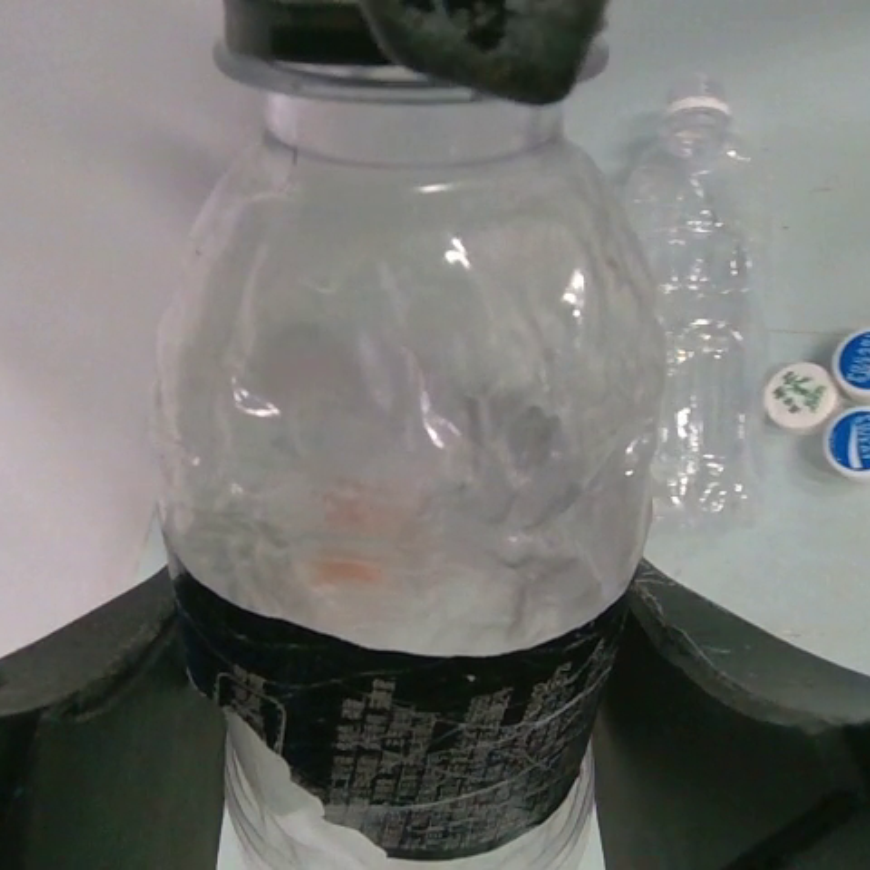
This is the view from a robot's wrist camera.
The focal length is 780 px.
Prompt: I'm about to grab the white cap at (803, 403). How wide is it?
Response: 3.0 centimeters

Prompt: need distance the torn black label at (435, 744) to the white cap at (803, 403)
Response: 29.5 centimeters

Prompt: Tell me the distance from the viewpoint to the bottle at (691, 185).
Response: 39.7 centimeters

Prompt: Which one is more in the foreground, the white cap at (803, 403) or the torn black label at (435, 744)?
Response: the torn black label

